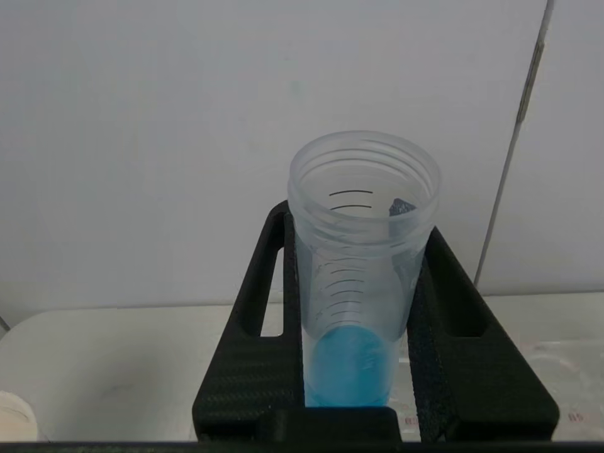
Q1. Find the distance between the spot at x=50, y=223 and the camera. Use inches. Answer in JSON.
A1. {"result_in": 11.8}

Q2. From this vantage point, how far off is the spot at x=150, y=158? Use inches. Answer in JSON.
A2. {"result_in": 10.4}

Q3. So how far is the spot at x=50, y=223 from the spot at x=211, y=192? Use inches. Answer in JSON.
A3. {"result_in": 4.9}

